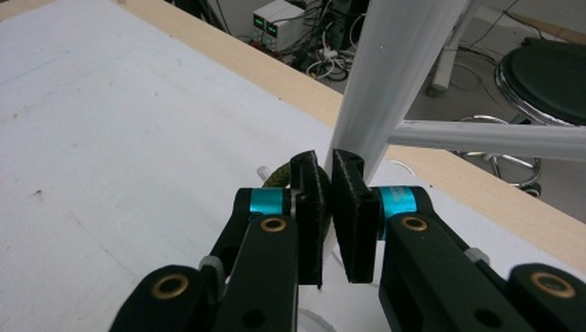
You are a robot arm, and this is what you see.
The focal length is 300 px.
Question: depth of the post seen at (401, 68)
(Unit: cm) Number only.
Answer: 7.2

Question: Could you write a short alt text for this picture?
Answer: A black gripper with blue bands reaches over a white tabletop beside pale metal poles, with a stool and tangled cables behind.

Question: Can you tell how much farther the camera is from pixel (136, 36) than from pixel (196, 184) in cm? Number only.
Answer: 13.0

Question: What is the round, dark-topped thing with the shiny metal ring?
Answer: It looks like a stool with a dark padded seat.

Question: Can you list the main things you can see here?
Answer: Gripper, white tabletop, metal poles, stool, cables, electronic boxes

